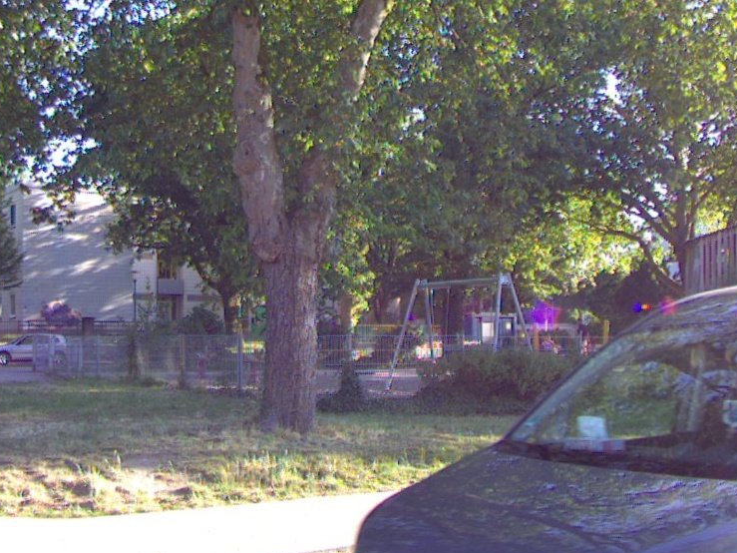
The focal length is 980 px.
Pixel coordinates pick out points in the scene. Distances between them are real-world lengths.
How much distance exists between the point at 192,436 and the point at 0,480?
2157 millimetres

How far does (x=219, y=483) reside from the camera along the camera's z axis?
27.3 feet

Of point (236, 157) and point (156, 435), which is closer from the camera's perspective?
point (156, 435)

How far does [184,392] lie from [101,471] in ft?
22.5

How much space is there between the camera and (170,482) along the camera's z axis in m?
8.29

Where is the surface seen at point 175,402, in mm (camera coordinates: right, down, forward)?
(-2726, 1687, 13412)

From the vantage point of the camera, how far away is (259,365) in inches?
423

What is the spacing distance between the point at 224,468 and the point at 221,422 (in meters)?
1.53

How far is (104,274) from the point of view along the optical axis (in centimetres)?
6292

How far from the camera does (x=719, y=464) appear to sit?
11.6 feet

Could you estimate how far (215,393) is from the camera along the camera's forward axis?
15.1 metres

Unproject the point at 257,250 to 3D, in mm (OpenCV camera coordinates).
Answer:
(-1239, -280, 10668)

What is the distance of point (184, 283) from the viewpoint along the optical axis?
70.6 metres

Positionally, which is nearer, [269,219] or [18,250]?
[269,219]

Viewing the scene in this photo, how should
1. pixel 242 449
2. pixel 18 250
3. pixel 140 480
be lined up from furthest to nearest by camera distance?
pixel 18 250, pixel 242 449, pixel 140 480

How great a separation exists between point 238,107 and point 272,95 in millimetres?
1199

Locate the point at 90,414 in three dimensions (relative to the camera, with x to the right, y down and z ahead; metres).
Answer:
(-3.48, 1.65, 11.85)

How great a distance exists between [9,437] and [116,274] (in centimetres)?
5576

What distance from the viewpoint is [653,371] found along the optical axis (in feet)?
15.3

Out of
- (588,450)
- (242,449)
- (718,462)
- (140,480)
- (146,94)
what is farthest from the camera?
(146,94)

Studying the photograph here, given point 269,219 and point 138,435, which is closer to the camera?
point 138,435

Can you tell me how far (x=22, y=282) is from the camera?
59616 mm

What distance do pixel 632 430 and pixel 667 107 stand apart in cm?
900
